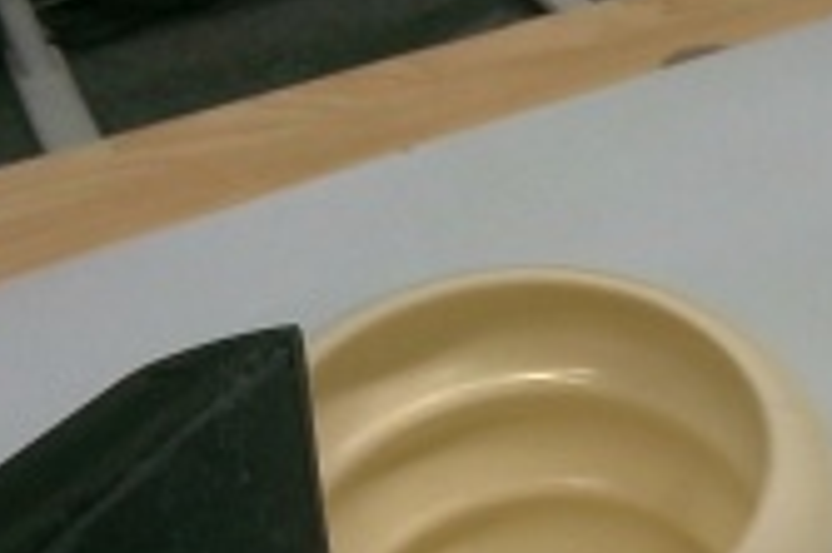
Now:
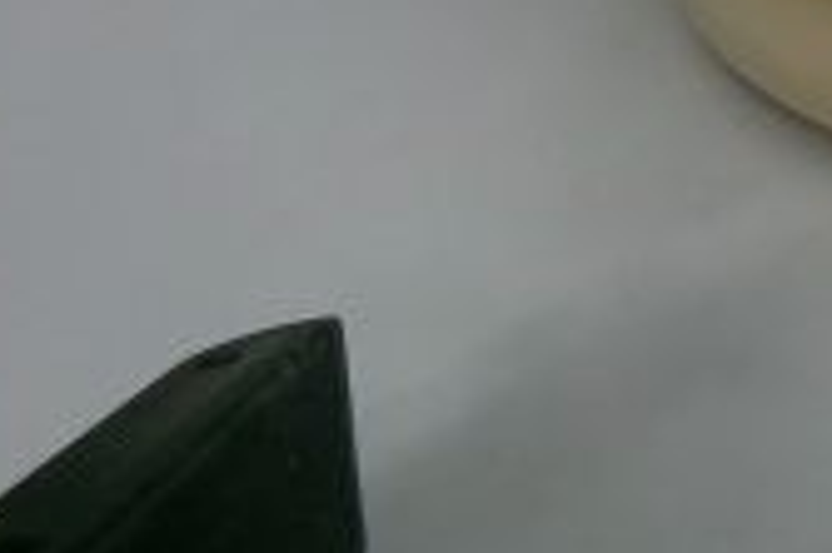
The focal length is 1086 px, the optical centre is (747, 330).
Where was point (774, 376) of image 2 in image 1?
out of view
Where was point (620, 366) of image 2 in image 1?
out of view
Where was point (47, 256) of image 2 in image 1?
out of view
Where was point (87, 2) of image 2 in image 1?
out of view
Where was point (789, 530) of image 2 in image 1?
out of view
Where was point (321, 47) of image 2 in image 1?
out of view
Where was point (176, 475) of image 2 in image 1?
on the gripper
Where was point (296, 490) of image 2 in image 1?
on the gripper
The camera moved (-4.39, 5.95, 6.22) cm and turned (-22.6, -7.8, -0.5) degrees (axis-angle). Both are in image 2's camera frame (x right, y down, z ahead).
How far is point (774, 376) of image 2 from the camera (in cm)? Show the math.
Match in image 1: out of view, so can't triangulate
Depth by eye ≈ 15.8 cm
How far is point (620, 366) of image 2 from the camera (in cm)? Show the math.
Match in image 1: out of view, so can't triangulate
Depth by eye ≈ 15.9 cm
